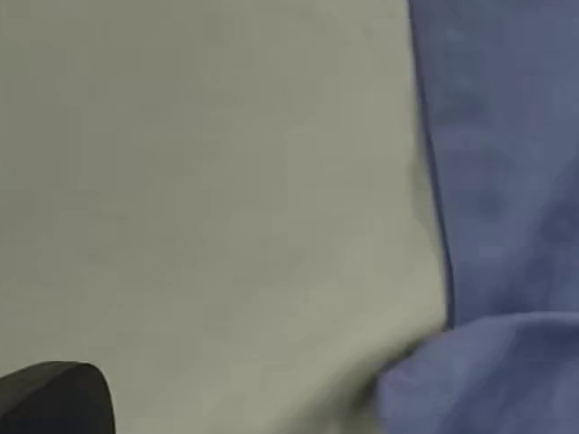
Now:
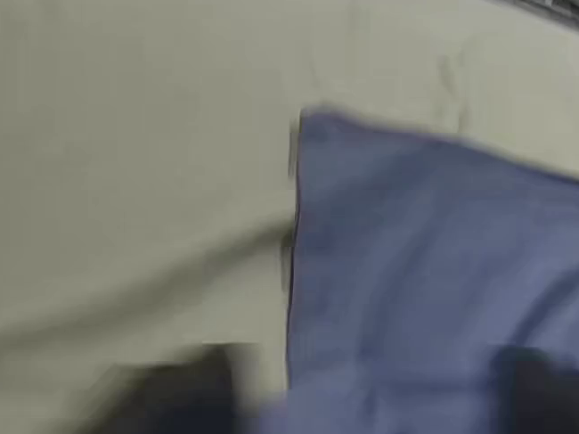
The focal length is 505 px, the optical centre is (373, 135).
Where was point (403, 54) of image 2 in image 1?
out of view
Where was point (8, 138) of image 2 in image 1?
out of view
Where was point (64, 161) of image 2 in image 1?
[26, 195]
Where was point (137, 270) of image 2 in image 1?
out of view
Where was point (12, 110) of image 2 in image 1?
out of view
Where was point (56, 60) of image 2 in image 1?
out of view
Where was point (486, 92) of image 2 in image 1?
out of view
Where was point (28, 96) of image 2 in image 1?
out of view
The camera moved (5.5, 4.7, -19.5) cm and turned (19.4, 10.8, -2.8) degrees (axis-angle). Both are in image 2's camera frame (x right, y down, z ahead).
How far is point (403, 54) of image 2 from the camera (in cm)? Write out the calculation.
Same point in image 1: out of view, so can't triangulate
Depth ~ 70.8 cm
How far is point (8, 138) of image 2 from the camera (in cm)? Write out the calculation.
Same point in image 1: out of view, so can't triangulate
Depth ~ 31.3 cm
